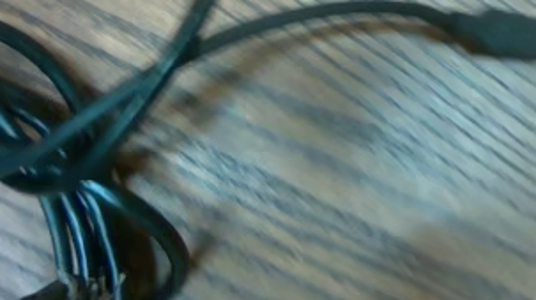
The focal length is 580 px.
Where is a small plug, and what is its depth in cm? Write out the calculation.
Position in the image: (503, 34)
Edge pixels: (497, 57), (504, 14)
Size in the image = sqrt((504 - 497)^2 + (57 - 14)^2) = 44 px
Real size ≈ 1.3 cm
Depth = focal length * real size / size in the image = 580 * 1.3 / 44 = 17.1 cm
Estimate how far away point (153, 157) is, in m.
0.16
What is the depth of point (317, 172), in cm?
16.3
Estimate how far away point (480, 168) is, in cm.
16.6
